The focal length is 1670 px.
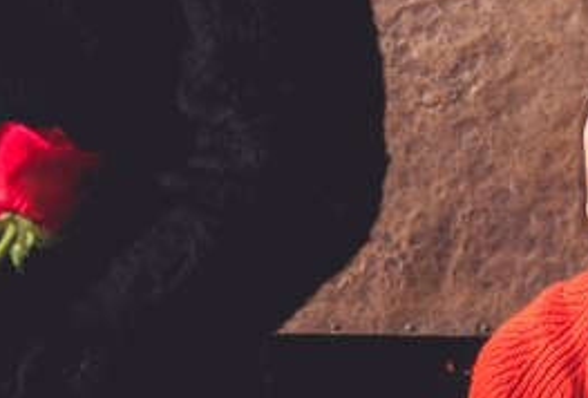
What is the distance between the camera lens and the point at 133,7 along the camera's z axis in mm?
781

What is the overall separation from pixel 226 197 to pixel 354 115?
0.26ft

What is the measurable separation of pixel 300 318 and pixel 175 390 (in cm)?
130

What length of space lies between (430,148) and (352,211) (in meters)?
1.29

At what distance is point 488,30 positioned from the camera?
2051mm

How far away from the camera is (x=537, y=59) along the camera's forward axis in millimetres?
2043

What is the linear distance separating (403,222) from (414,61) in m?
0.20

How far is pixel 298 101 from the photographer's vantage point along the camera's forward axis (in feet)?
2.47

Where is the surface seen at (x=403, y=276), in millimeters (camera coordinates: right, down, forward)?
(135, 95, 2058)

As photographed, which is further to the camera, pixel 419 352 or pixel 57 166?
pixel 419 352

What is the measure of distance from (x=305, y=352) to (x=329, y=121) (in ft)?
6.17

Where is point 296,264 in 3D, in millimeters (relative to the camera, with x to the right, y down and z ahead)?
(1, 30, 765)

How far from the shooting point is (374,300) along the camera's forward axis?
2064 mm

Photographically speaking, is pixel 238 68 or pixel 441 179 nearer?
pixel 238 68

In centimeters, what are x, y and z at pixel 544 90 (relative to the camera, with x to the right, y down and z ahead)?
(30, -13, 204)

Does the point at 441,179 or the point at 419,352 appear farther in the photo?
the point at 419,352

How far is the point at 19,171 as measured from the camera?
0.70 m

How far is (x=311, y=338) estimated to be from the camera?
2.60 meters

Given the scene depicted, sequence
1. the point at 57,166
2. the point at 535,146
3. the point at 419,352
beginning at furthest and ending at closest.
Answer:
the point at 419,352 > the point at 535,146 > the point at 57,166

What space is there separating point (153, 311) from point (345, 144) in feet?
0.40

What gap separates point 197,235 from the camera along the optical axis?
740 mm

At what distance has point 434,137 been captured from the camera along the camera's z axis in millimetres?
2055

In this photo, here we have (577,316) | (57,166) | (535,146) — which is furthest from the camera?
(535,146)
